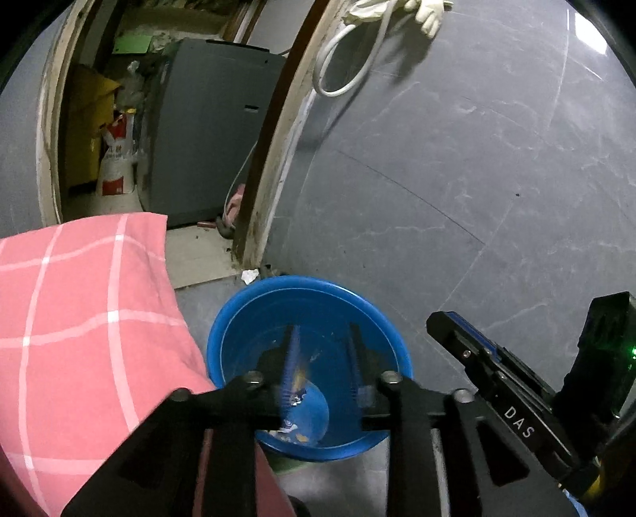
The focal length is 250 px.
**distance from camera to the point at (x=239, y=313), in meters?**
0.314 m

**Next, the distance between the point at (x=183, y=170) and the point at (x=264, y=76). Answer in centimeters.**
53.4 cm

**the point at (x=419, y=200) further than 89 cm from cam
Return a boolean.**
false

